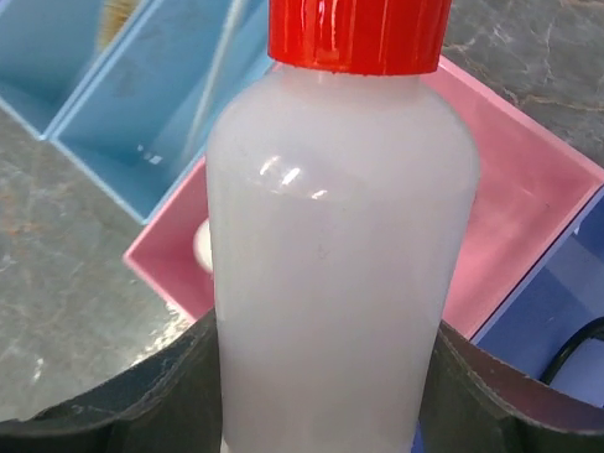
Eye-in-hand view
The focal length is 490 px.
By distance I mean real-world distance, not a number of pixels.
The estimated distance from the point at (447, 440) to the point at (505, 375) is 2.1 centimetres.
The range from the camera to the point at (447, 440) is 9.7 centimetres.
The distance of the point at (482, 272) from the point at (550, 426) is about 21.9 centimetres.
Seen from the camera, the point at (313, 245) lies at a depth of 8.9 centimetres.
Seen from the camera, the point at (550, 426) lies at a depth of 5.7 centimetres.
